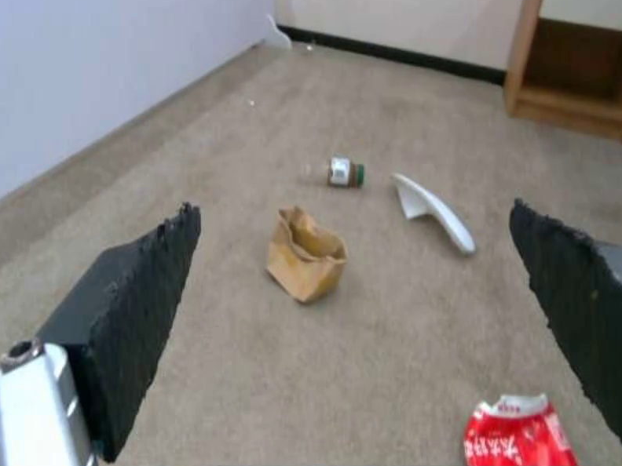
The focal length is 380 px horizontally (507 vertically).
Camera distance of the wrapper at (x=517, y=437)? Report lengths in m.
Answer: ~0.525 meters.
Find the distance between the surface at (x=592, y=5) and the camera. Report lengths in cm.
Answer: ~119.3 centimeters.
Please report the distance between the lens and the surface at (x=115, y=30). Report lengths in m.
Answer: ~1.048 meters.
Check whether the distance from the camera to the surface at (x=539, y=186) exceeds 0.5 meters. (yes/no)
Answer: Yes.
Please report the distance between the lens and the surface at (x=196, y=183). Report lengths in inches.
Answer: ~38.4 inches.
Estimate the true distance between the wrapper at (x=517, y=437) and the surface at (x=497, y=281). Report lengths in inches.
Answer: ~12.4 inches.
